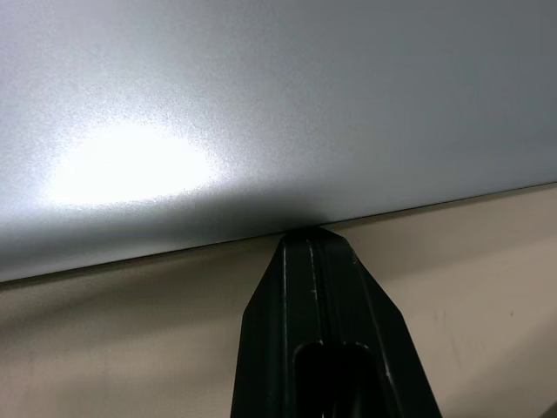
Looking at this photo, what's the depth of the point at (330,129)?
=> ~8.4 centimeters
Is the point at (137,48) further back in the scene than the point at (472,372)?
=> No
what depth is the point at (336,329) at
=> ~6.0 centimeters
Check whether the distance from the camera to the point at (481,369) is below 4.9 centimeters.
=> No
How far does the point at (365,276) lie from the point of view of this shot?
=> ~7.1 centimeters
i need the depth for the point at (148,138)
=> ~7.5 centimeters
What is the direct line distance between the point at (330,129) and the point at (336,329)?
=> ~4.7 centimeters
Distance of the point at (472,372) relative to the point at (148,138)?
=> ~12.6 centimeters
